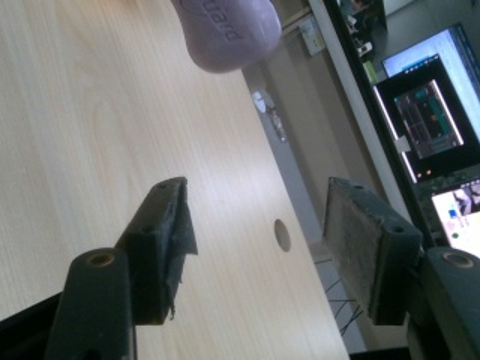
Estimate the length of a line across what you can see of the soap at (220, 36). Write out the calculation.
Actual size ~ 4.9 cm
Edge pixels: (185, 36), (281, 36)
Size in pixels = 281 - 185 = 96 px
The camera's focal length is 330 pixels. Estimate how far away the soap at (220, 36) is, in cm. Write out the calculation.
Depth = focal length * actual size / size in pixels = 330 * 4.9 / 96 = 16.8 cm
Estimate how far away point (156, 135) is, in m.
0.315
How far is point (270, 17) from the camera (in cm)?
16.2
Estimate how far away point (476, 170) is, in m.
1.239
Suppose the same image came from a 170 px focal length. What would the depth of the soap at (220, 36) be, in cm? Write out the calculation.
Depth = focal length * actual size / size in pixels = 170 * 4.9 / 96 = 8.7 cm
